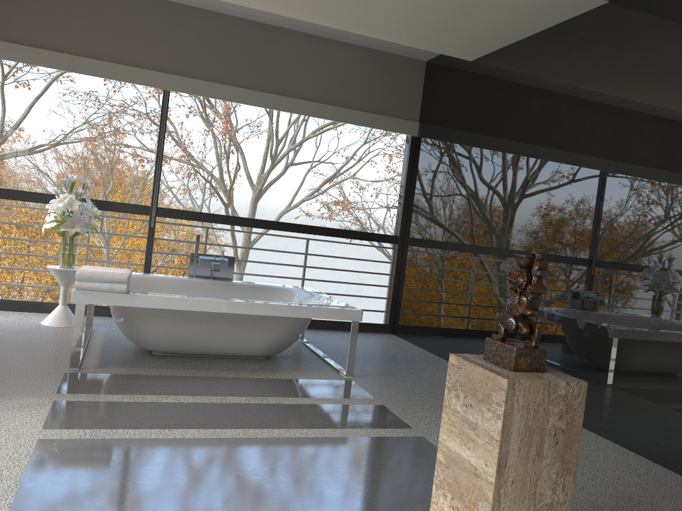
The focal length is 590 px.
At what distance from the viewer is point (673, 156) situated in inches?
131

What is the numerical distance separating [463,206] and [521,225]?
886mm

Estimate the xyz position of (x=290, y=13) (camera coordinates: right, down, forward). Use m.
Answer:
(-0.42, -1.94, 4.84)

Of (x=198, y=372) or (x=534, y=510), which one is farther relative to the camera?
(x=198, y=372)

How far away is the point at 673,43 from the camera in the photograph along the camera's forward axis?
3.41 metres

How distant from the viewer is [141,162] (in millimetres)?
15392

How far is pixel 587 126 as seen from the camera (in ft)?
13.1

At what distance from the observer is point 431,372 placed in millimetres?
4810

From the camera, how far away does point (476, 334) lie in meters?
4.98

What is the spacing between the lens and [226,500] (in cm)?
223

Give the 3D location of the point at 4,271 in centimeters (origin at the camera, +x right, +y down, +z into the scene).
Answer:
(-2790, 179, 4895)

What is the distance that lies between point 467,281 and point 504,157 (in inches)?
44.2

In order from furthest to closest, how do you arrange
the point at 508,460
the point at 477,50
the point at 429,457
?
the point at 477,50 > the point at 429,457 > the point at 508,460

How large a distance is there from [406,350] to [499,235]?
1.51m

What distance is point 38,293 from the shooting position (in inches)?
1905

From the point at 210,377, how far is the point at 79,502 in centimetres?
181

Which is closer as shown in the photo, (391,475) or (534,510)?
(534,510)

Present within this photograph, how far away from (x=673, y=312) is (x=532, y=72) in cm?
225

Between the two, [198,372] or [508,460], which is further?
[198,372]

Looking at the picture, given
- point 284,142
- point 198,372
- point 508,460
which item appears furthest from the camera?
point 284,142

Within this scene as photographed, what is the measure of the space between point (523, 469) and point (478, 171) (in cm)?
380

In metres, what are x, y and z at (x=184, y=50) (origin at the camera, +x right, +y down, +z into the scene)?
(-1.47, -1.88, 5.57)

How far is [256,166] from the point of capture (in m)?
7.66
